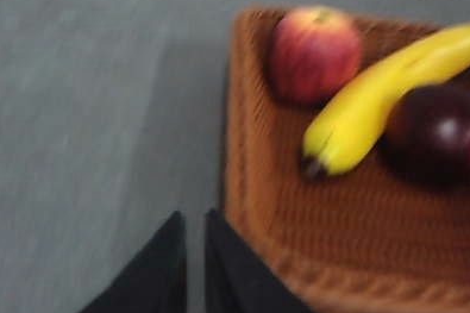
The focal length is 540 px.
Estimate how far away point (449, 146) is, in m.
0.33
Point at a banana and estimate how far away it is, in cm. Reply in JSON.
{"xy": [349, 125], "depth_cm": 34.5}
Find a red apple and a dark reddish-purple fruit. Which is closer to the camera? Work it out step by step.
Red apple: pixel (314, 48), depth ≈ 38.3 cm
Dark reddish-purple fruit: pixel (442, 131), depth ≈ 32.6 cm
Compare the depths: 32.6 < 38.3
Closer: dark reddish-purple fruit
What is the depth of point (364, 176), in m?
0.36
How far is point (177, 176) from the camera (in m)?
0.35
